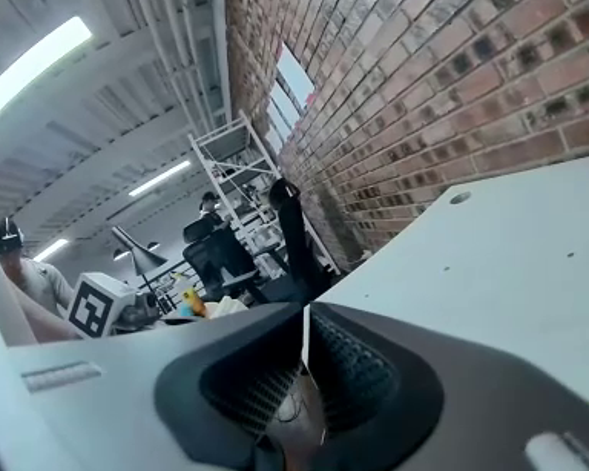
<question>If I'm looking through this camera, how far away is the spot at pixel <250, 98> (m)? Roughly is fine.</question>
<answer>About 1.82 metres.</answer>
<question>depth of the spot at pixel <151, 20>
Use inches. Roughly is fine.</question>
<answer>About 43 inches.</answer>
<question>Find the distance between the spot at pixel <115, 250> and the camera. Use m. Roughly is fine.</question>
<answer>About 4.09 metres.</answer>
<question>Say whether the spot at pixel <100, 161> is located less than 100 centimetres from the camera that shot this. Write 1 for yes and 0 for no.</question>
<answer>0</answer>
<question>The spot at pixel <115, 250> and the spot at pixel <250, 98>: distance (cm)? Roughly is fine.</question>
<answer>About 422 centimetres.</answer>
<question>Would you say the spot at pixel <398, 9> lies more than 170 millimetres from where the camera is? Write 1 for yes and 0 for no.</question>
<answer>1</answer>
